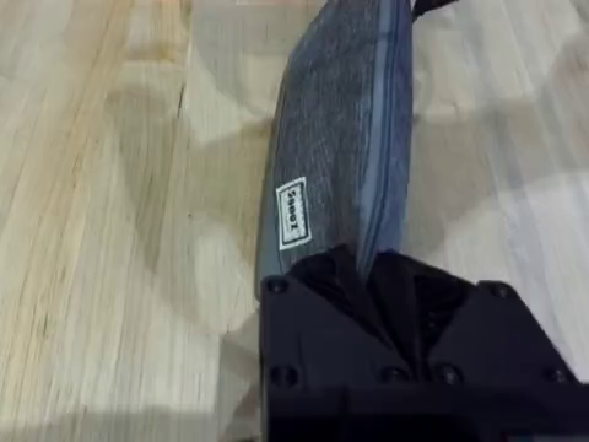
I need to know: is the spot at (523,211) nearer the camera than the spot at (425,55) is? Write 1 for yes and 0 for no. Answer: 1
Need the farther of the spot at (177,325) and the spot at (212,75) from the camera. Reply in plain English. Answer: From the camera's viewpoint, the farther of the spot at (177,325) and the spot at (212,75) is the spot at (212,75).
How far from the camera would you say the spot at (547,68) is, in m? Reply in plain English. Answer: The picture puts the spot at (547,68) at a depth of 0.40 m.
How far from the camera would you say the spot at (261,145) is, in m? Reply in plain English. Answer: From the lens, the spot at (261,145) is about 0.31 m away.
What's the camera depth reading for the spot at (122,127), in m? Reply in plain English. Answer: In this image, the depth of the spot at (122,127) is roughly 0.29 m.
